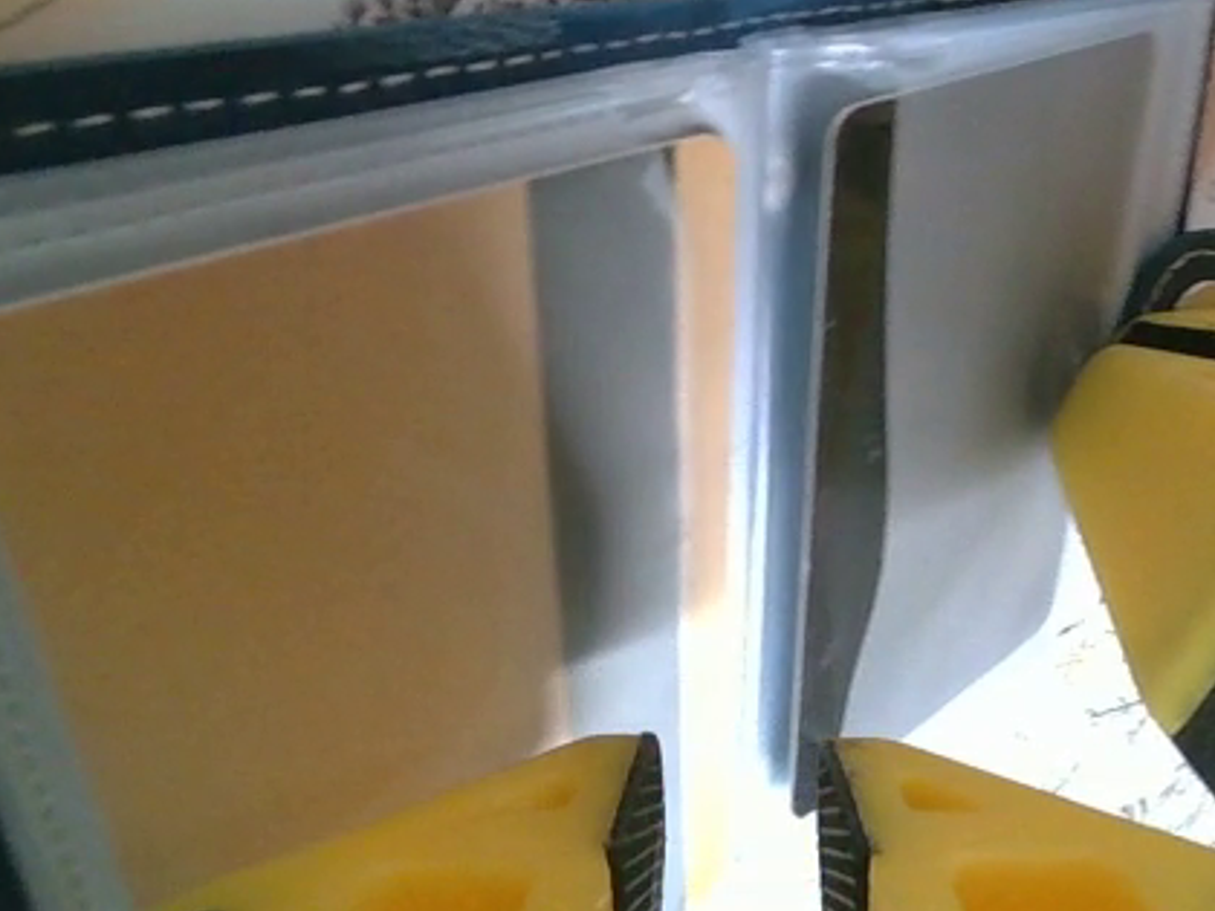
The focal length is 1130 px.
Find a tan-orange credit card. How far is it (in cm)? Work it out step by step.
Location: (250, 548)
Endpoints: (33, 619), (547, 489)
Apparent span = sqrt((547 - 33)**2 + (619 - 489)**2) = 530 px
Physical span ~ 3.7 cm
Depth = focal length * physical span / apparent span = 1130 * 3.7 / 530 = 7.9 cm
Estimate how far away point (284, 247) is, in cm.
7.1
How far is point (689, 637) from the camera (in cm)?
11.0
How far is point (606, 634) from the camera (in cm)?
10.2
